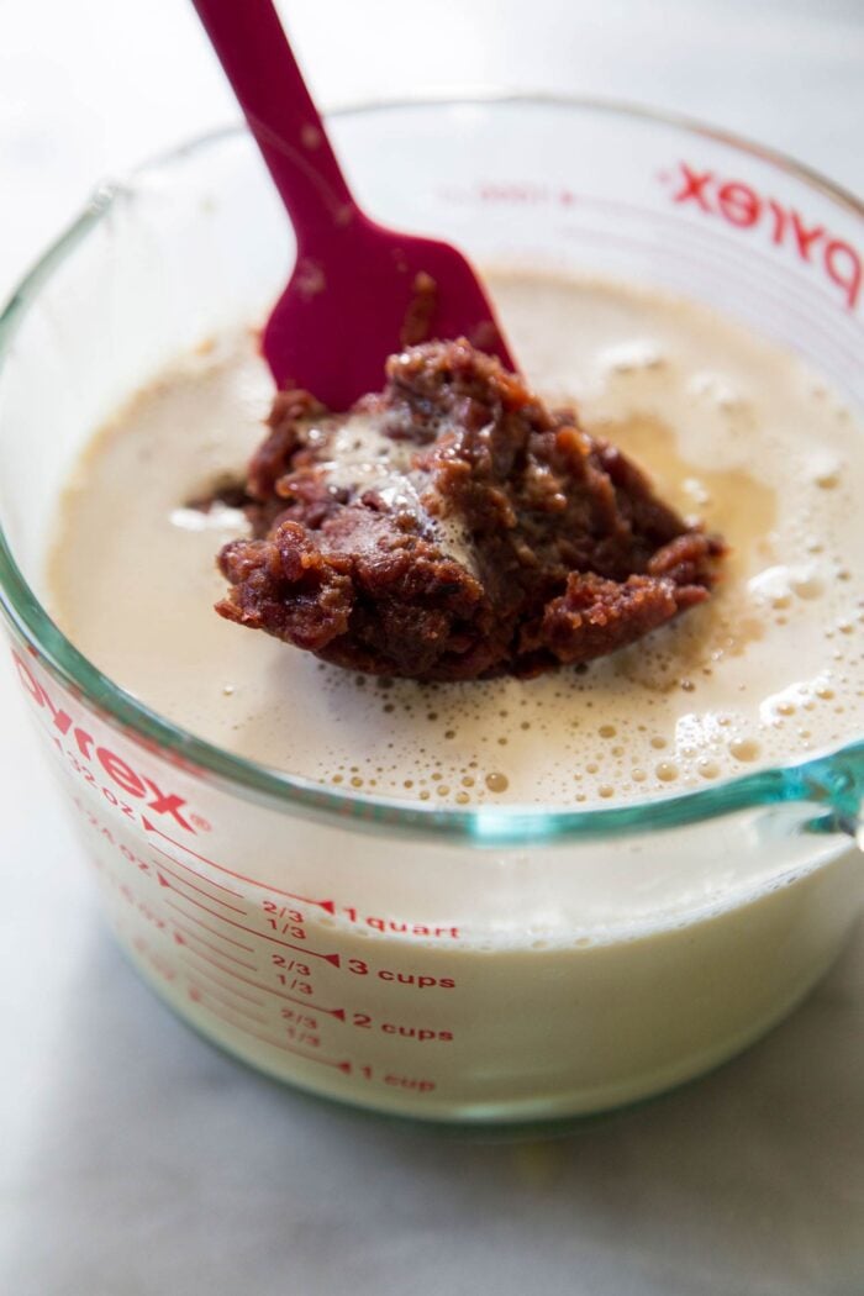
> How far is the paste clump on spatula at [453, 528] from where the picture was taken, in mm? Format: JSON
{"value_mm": 319}
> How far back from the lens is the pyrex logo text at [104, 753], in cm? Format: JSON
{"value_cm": 29.1}
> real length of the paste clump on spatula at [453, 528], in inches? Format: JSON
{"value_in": 3.0}
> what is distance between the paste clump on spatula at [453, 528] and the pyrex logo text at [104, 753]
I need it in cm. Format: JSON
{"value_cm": 6.6}
